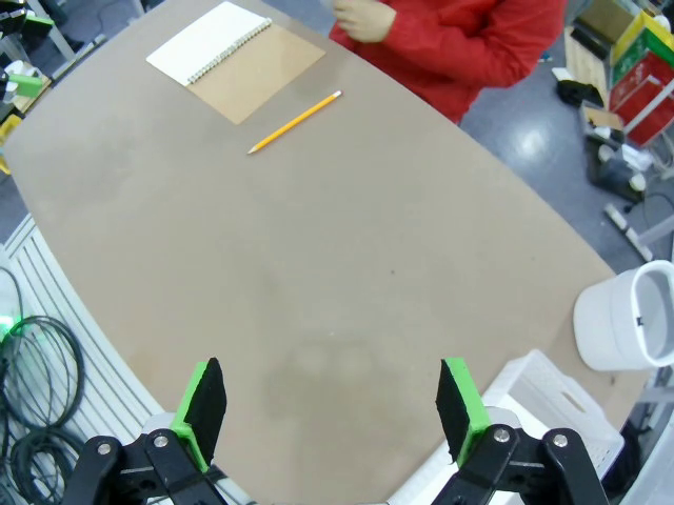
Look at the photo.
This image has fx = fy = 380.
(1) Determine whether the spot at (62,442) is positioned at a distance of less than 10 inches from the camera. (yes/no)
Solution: no
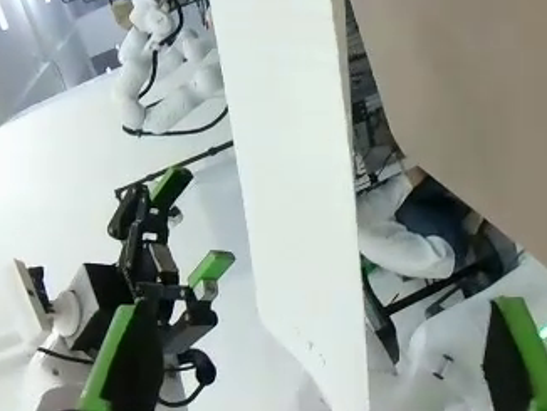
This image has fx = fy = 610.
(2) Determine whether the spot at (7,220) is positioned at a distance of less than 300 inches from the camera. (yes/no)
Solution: yes
